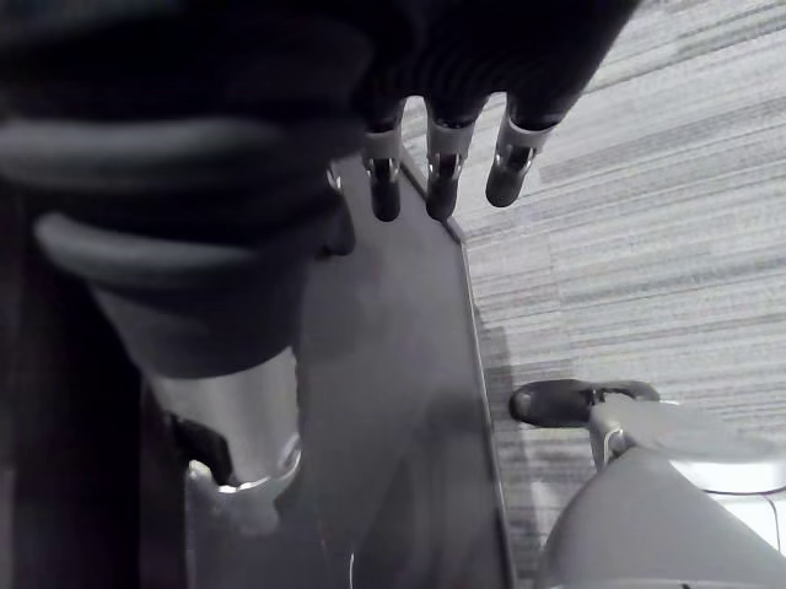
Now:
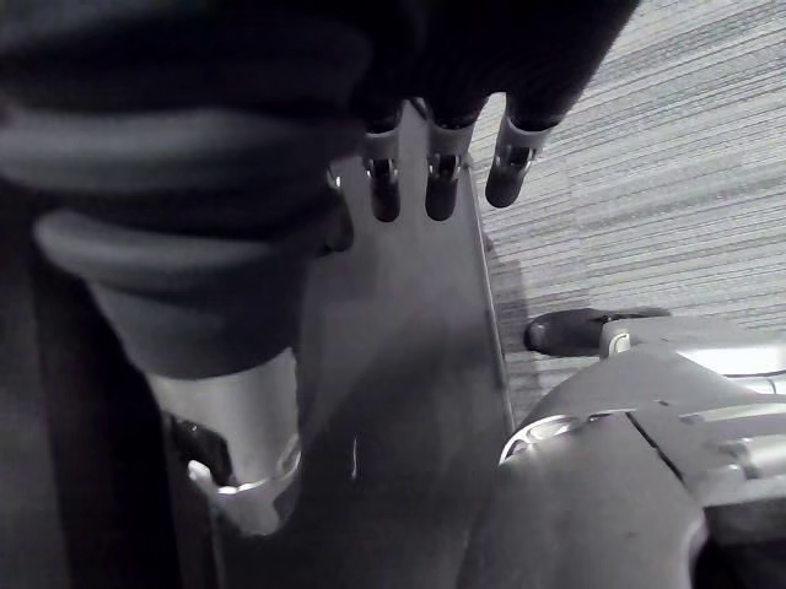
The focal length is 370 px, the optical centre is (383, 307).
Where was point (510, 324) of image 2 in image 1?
[495, 390]
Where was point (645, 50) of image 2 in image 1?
[619, 146]
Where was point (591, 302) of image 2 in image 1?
[574, 373]
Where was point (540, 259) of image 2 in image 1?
[525, 327]
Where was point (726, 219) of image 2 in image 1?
[700, 300]
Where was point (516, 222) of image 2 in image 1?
[501, 291]
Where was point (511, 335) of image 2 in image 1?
[497, 402]
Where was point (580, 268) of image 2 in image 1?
[563, 338]
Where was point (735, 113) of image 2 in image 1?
[702, 206]
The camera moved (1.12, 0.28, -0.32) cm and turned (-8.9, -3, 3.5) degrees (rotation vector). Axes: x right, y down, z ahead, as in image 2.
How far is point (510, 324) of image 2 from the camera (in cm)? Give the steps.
Same point in image 1: (495, 390)
Lens distortion: small
Without the rotation = (495, 390) rotated by (8.9, 3, -3.5) degrees = (517, 325)
Disparity in x = 517 - 510 = 7 px, too small to triangulate
Estimated depth: about 63.7 cm
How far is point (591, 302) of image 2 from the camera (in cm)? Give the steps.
Same point in image 1: (574, 373)
Lens distortion: small
Without the rotation = (574, 373) rotated by (8.9, 3, -3.5) degrees = (599, 303)
Disparity in x = 599 - 591 = 8 px, too small to triangulate
Estimated depth: about 58.5 cm
